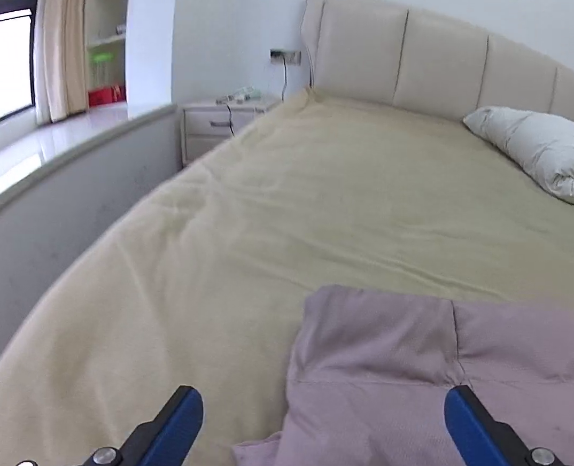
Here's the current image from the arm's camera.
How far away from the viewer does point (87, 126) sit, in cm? 128.9
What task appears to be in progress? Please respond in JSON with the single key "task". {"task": "handling or folding a fabric item on a bed"}
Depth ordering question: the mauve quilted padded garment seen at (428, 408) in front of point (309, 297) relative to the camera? yes
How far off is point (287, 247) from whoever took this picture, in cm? 37.4
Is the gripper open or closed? The gripper is open, with its two fingers held apart.
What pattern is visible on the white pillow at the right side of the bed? Small dark printed marks
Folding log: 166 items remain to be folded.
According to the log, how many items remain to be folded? There are 166 items remaining to be folded.
